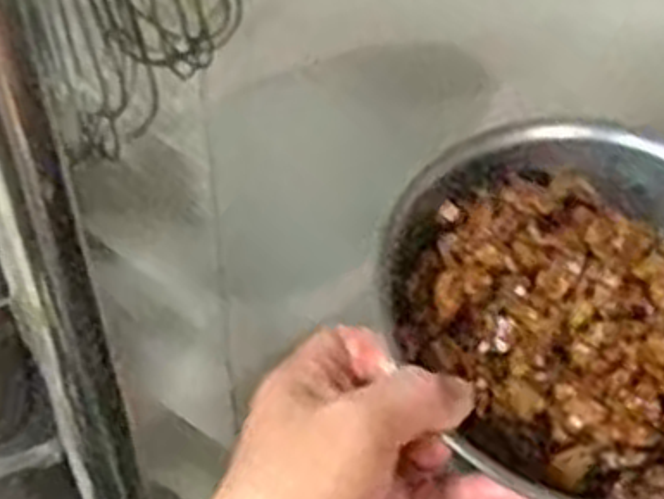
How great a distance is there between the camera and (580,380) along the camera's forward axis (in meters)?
0.512

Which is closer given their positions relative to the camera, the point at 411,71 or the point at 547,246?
the point at 547,246

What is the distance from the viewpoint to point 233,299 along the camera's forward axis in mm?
819

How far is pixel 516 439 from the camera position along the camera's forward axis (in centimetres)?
52.2

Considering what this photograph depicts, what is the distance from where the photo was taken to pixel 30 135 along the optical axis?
49.8cm

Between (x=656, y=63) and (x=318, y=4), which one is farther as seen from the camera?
(x=656, y=63)

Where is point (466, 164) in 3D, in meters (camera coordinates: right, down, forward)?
(0.061, -0.038, 0.551)

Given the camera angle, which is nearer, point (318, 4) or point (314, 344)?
point (314, 344)

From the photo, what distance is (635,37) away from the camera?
0.763 meters

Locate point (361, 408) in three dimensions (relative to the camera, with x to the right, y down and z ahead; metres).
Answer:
(0.010, 0.056, 0.432)

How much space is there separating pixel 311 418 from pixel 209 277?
15.11 inches

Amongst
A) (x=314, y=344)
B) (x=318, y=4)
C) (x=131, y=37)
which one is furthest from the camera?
(x=318, y=4)

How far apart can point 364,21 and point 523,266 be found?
23.0 cm

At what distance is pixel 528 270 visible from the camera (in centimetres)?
51.6

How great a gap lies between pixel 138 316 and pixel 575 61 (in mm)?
381

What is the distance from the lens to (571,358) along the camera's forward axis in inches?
20.08

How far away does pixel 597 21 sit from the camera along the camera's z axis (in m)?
0.745

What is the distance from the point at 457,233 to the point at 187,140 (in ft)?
0.713

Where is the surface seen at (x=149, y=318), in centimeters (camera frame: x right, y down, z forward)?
(-13.8, 5.2, 92.8)

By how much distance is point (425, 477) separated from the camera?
47.8cm

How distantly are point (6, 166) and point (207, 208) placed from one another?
265mm

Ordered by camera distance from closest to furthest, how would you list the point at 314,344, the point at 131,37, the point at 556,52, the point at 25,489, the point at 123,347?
the point at 314,344
the point at 131,37
the point at 556,52
the point at 25,489
the point at 123,347

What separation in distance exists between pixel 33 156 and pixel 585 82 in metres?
0.394
